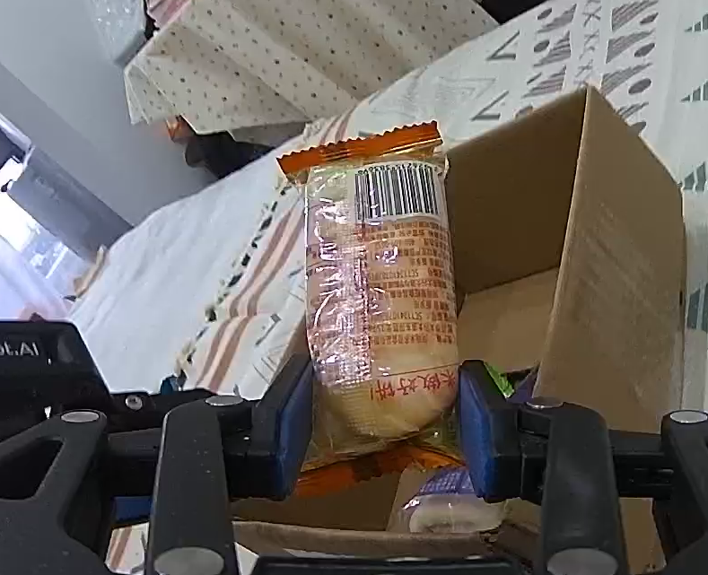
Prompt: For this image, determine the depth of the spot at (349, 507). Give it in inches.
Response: Close to 12.1 in.

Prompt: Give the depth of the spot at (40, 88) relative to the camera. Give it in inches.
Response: Its depth is about 62.6 in.

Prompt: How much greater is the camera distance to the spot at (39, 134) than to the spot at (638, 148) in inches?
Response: 57.3 in more distance.

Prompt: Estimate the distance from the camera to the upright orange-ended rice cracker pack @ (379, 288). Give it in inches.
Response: 5.4 in or so.

